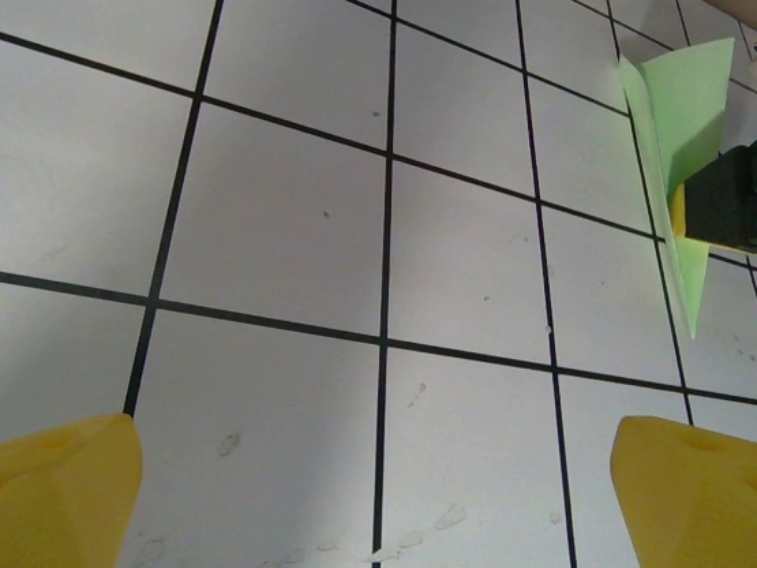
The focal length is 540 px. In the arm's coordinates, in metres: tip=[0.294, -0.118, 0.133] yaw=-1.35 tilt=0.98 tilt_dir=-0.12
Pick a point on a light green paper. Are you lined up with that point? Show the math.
Light green paper: pixel (677, 92)
Spot straight below the gripper: (218, 472)
Error right in the picture ~ 0.273 m
Error up in the picture ~ 0.247 m
Picture right, in the arm's axes = (cos(yaw), sin(yaw)) = (cos(-1.35), sin(-1.35)) = (0.219, -0.976)
Picture up, in the arm's axes = (-sin(yaw), cos(yaw)) = (0.976, 0.219)
Move = error right * picture right + error up * picture up = 0.273 * (0.219, -0.976) + 0.247 * (0.976, 0.219) = (0.301, -0.212) m
New position = tip + move = (0.294, -0.118) + (0.301, -0.212) = (0.595, -0.330) m
Distance to move = sqrt(0.301**2 + (-0.212)**2) = 0.368 m
Lined up (within 0.02 m)? 0.368 >= 0.02, so no
